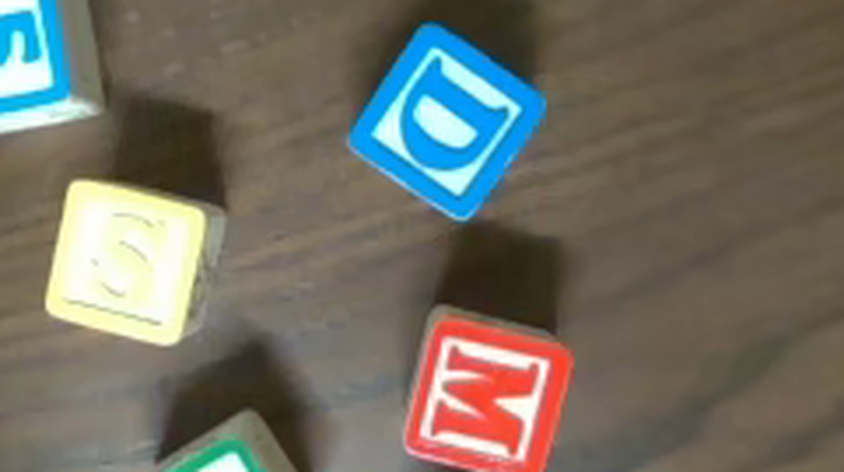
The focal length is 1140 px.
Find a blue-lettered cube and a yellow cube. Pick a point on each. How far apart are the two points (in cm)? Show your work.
Blue-lettered cube: pixel (450, 120), depth ~ 23.2 cm
Yellow cube: pixel (138, 236), depth ~ 24.1 cm
Gap in the image plane ~ 6.9 cm
Depth gap = 24.1 - 23.2 = 0.9 cm
Straight-line distance = sqrt(gap in the image plane**2 + depth gap**2) = sqrt(6.9**2 + 0.9**2) = 7.0 cm
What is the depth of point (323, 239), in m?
0.268
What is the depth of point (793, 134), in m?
0.257
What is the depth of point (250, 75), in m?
0.265
